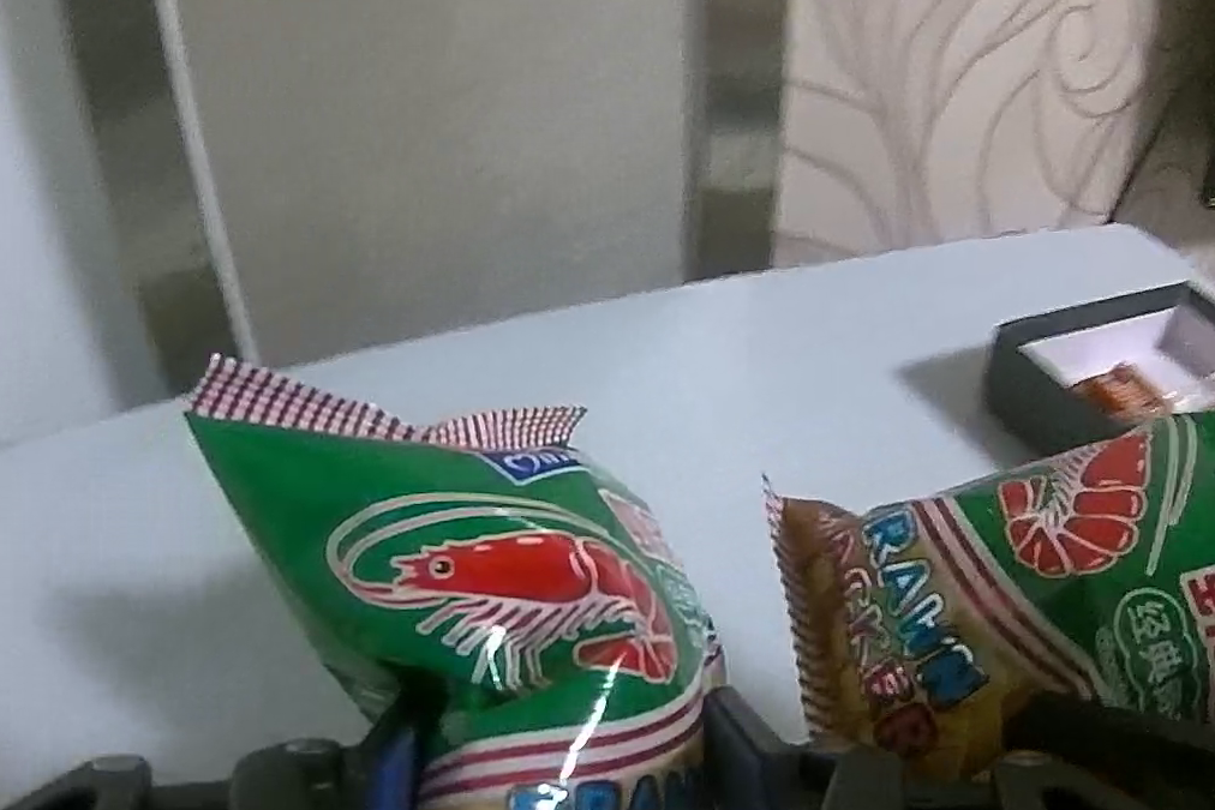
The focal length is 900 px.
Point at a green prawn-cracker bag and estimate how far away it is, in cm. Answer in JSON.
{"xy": [466, 551], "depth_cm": 12.6}
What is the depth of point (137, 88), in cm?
37.0
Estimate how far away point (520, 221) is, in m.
0.491
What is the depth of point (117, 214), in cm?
40.6
